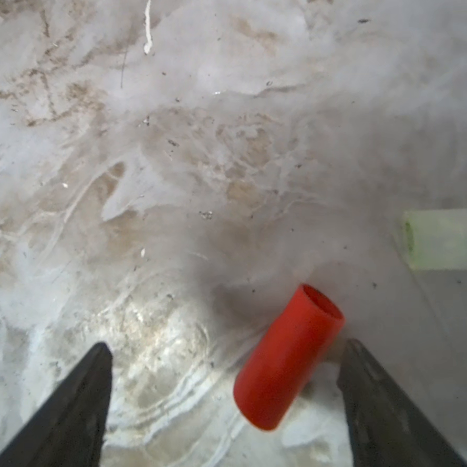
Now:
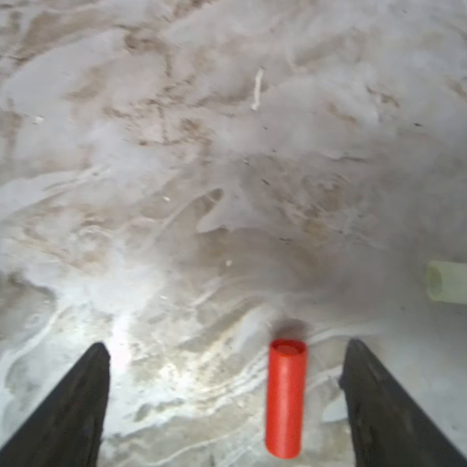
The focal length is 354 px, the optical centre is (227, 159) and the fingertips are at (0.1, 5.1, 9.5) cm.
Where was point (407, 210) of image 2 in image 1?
[363, 145]
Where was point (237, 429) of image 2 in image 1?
[181, 459]
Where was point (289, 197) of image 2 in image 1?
[204, 157]
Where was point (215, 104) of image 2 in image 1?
[102, 57]
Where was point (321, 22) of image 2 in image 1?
out of view
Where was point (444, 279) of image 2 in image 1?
[418, 238]
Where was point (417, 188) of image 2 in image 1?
[374, 112]
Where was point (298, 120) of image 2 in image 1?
[202, 53]
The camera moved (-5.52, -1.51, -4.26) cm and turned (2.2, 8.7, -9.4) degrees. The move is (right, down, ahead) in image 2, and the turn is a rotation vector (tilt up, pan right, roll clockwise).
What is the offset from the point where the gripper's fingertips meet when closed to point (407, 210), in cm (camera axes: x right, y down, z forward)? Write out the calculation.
In image 1: (363, 145)
Lens distortion: small
With the camera's turn undone = (363, 145) rotated by (-2.2, -8.7, 9.4) degrees = (304, 176)
Disparity in x = 304 - 407 = -103 px
Pixels from centre = 304 - 227 = 77 px
Depth = (focal length · move right - pixels from centre · move ahead) / disparity = (354 · (-5.52) - 77 · (-4.26)) / (-103) = (-1954.08 - (-328.02)) / (-103) = -1626.06 / (-103) = 15.8 cm
Right of the camera ≈ 8.1 cm
Down from the camera ≈ 2.1 cm
From the fingertips = (right, down, depth) - fingertips = (8.1, 2.1, 15.8) - (0.1, 5.1, 9.5) = (8.0, -3.0, 6.3) cm
Between the fingers? no
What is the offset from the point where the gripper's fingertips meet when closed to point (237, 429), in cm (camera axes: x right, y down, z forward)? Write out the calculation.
In image 1: (181, 459)
Lens distortion: small
With the camera's turn undone = (181, 459) rotated by (-2.2, -8.7, 9.4) degrees = (68, 480)
Disparity in x = 68 - 237 = -169 px
Pixels from centre = 68 - 227 = -159 px
Depth = (focal length · move right - pixels from centre · move ahead) / disparity = (354 · (-5.52) - (-159) · (-4.26)) / (-169) = (-1954.08 - 677.34) / (-169) = -2631.42 / (-169) = 15.6 cm
Right of the camera ≈ 0.5 cm
Down from the camera ≈ 11.1 cm
From the fingertips = (right, down, depth) - fingertips = (0.5, 11.1, 15.6) - (0.1, 5.1, 9.5) = (0.4, 6.0, 6.1) cm
Between the fingers? no
